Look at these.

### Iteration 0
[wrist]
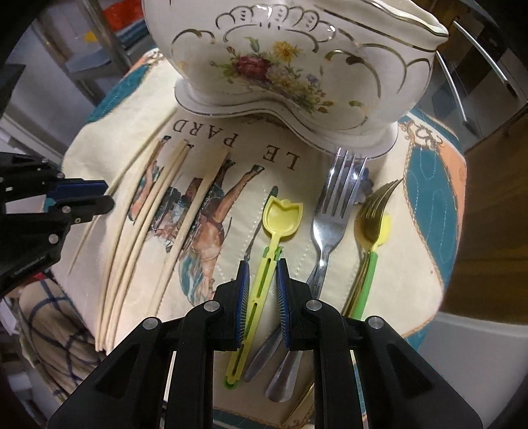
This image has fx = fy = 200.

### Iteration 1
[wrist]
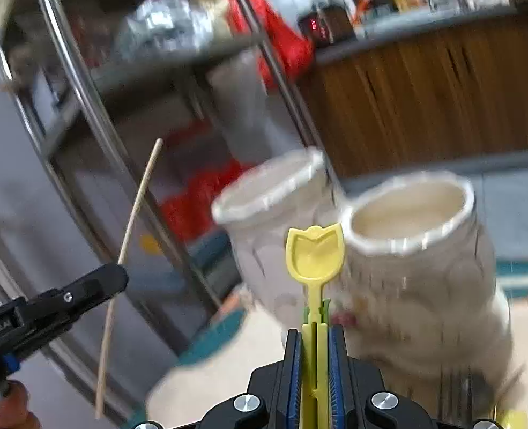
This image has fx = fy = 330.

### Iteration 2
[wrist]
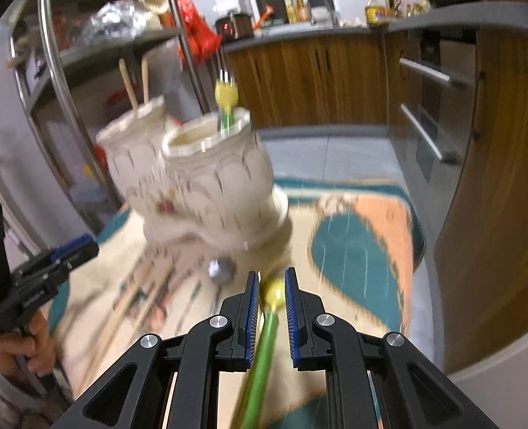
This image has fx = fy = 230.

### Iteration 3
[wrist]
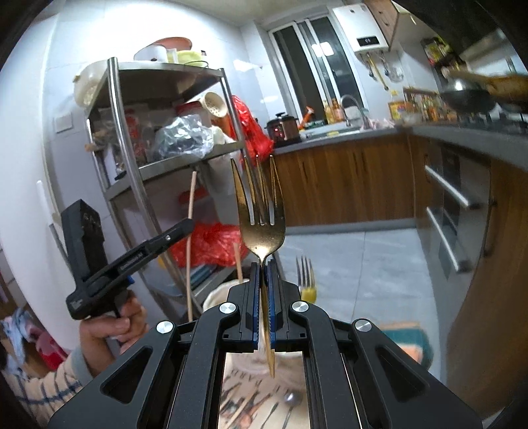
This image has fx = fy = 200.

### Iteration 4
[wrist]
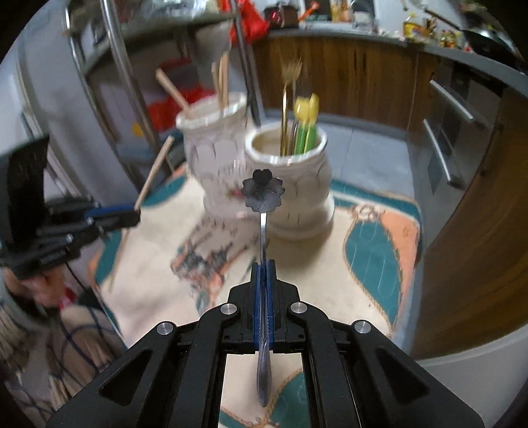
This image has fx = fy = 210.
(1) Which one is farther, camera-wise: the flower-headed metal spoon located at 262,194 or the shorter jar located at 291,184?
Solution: The shorter jar.
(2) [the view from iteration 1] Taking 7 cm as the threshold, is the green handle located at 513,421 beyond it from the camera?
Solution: Yes.
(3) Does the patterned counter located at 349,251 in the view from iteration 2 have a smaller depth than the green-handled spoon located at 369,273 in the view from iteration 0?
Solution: No.
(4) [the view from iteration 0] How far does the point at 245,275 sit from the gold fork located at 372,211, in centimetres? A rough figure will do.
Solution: 9 cm.
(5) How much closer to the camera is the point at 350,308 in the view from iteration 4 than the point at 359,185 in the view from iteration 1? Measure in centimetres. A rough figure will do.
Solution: 155 cm.
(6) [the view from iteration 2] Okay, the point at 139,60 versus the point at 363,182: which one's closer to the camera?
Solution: The point at 363,182.
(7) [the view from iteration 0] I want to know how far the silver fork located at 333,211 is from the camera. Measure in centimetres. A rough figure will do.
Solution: 13 cm.
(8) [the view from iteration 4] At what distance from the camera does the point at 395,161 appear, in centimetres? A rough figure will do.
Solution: 110 cm.
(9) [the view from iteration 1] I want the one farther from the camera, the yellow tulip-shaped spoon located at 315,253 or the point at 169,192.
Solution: The point at 169,192.
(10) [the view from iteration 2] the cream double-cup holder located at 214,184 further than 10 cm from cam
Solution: Yes.
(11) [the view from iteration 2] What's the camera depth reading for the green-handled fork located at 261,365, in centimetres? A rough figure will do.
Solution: 13 cm.
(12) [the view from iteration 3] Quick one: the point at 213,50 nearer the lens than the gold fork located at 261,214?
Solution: No.
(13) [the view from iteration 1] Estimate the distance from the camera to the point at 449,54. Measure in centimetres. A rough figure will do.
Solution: 114 cm.
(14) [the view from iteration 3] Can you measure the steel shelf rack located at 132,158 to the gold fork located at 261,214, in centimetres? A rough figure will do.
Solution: 50 cm.
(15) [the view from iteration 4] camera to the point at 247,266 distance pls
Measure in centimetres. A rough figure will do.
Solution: 24 cm.
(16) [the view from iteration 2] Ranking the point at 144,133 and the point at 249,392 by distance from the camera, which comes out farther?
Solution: The point at 144,133.
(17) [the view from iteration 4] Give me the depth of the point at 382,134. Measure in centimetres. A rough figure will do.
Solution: 130 cm.
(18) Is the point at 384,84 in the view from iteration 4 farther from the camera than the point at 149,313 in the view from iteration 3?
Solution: Yes.
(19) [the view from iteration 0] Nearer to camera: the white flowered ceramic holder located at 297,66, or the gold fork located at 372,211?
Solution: The white flowered ceramic holder.
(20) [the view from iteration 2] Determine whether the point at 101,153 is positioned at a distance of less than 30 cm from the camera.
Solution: No.
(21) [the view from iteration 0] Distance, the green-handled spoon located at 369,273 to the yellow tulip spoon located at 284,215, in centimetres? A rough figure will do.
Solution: 7 cm.
